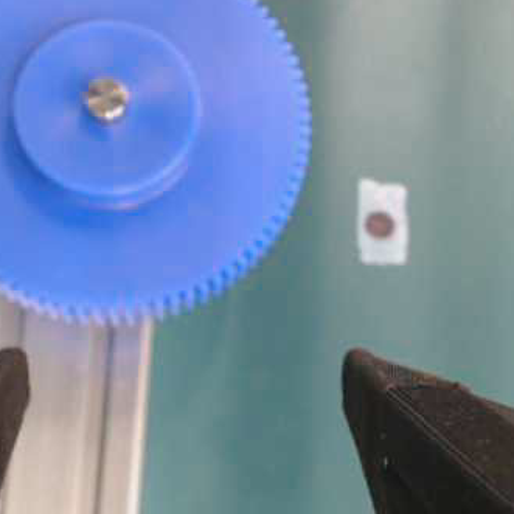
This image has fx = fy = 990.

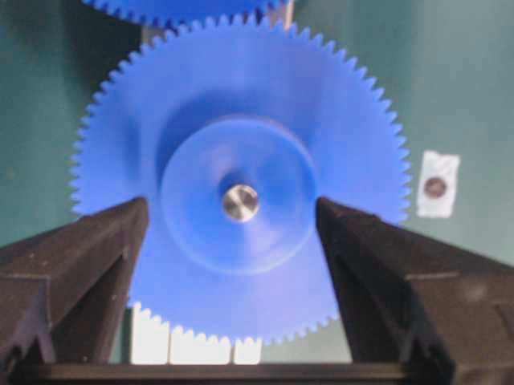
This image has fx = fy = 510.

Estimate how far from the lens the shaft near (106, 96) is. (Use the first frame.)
The distance from the camera to the shaft near (106, 96) is 28.7 centimeters.
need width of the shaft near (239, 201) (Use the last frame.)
The width across the shaft near (239, 201) works out to 1.2 centimeters.
